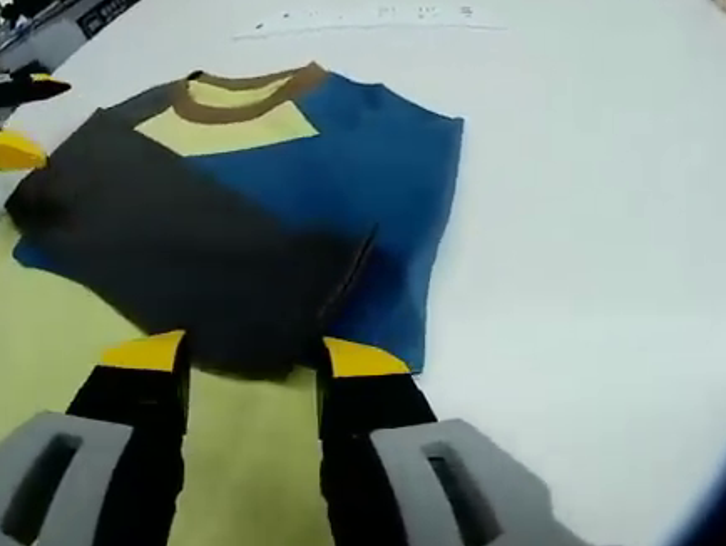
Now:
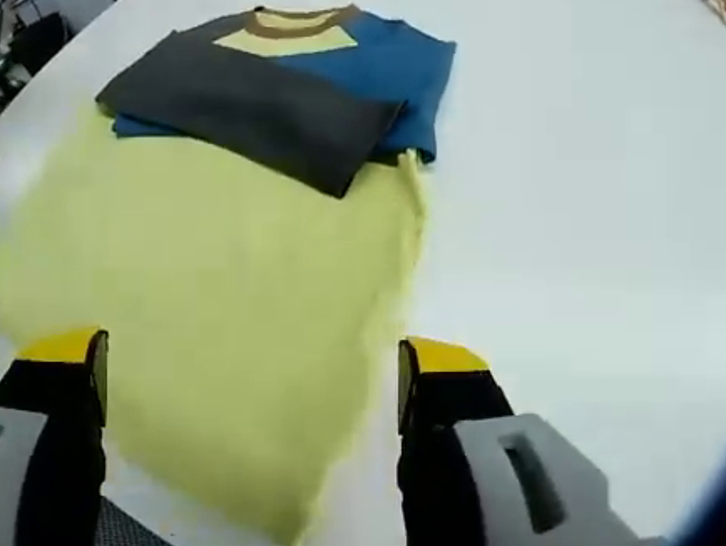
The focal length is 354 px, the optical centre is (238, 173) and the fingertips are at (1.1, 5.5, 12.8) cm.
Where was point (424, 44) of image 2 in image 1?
[414, 122]
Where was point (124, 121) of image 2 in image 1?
[25, 246]
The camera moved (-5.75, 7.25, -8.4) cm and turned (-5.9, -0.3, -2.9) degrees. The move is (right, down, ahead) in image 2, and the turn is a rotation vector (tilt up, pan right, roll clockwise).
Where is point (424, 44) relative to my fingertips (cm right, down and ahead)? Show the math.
Same point in image 1: (414, 122)
Lens distortion: too large to triangulate
Depth ≈ 26.4 cm
Right of the camera ≈ 16.2 cm
Down from the camera ≈ -11.3 cm
Offset = (right, down, depth) − fingertips = (16.2, -11.3, 26.4) − (1.1, 5.5, 12.8) = (15.1, -16.8, 13.6) cm
Between the fingers? no
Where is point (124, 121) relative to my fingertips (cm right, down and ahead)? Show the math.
Same point in image 1: (25, 246)
Lens distortion: too large to triangulate
Depth ≈ 33.1 cm
Right of the camera ≈ -11.2 cm
Down from the camera ≈ -5.1 cm
Offset = (right, down, depth) − fingertips = (-11.2, -5.1, 33.1) − (1.1, 5.5, 12.8) = (-12.3, -10.6, 20.3) cm
Between the fingers? no
